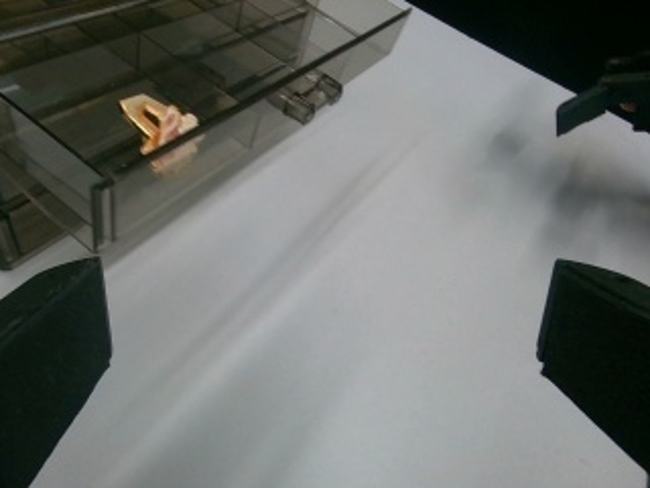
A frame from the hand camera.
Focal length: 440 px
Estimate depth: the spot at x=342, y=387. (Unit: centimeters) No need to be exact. 21 cm
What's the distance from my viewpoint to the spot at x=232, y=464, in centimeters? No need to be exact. 17 cm
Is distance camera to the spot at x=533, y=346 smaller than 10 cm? no
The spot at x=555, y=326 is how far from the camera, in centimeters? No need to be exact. 9 cm
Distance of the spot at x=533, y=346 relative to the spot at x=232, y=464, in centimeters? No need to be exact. 19 cm
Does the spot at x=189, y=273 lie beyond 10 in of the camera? no
